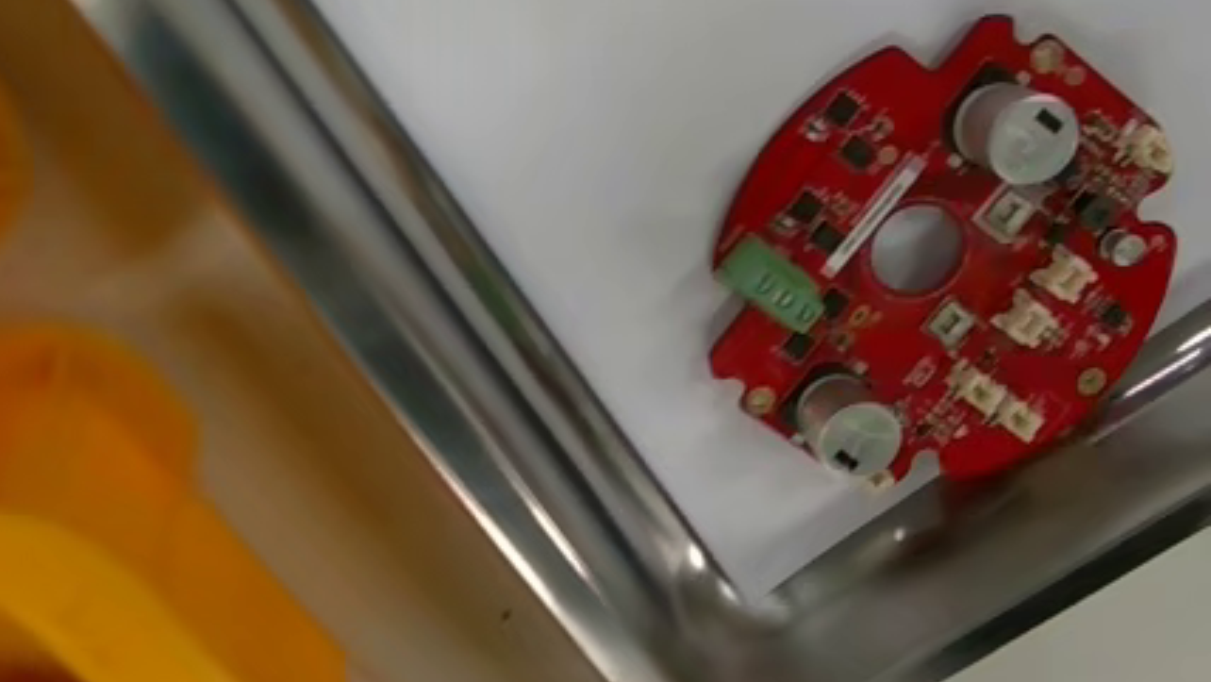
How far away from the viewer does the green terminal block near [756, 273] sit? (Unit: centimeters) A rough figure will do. 21 cm
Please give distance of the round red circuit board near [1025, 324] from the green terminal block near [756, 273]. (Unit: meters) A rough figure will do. 0.06 m
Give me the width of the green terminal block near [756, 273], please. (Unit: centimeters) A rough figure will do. 1 cm
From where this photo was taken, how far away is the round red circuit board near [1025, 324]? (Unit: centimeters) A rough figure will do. 21 cm
